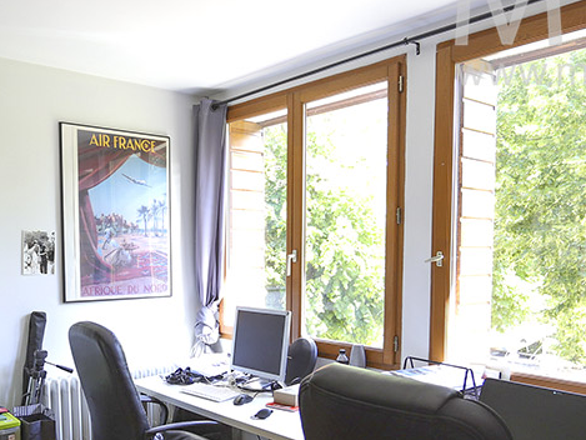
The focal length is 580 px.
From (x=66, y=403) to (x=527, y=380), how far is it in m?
2.34

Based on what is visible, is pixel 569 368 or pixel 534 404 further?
pixel 569 368

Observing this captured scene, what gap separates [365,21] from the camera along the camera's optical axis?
112 inches

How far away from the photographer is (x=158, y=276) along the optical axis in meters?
3.68

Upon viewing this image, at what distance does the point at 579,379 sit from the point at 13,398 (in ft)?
9.18

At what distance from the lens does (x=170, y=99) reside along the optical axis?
153 inches

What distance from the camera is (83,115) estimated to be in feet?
11.3

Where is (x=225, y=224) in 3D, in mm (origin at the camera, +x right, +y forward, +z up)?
(-452, 3809, -41)

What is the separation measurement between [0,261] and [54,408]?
0.85m

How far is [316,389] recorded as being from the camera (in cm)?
117

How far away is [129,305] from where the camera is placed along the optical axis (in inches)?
139

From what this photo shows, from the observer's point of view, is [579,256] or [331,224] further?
[331,224]

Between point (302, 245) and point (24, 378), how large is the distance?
1729 millimetres

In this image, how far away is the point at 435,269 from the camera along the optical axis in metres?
2.71

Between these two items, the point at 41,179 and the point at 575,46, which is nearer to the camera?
the point at 575,46

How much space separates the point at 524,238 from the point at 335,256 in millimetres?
1054

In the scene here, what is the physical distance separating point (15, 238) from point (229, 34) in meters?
1.58

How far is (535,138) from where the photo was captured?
253 centimetres

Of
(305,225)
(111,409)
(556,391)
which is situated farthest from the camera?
(305,225)

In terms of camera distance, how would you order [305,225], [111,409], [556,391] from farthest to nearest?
[305,225], [111,409], [556,391]

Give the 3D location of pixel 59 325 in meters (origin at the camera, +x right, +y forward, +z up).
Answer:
(-1.36, 3.23, -0.62)

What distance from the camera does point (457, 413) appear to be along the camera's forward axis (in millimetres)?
969

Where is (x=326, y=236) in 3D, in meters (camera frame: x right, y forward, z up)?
(0.19, 3.32, -0.11)
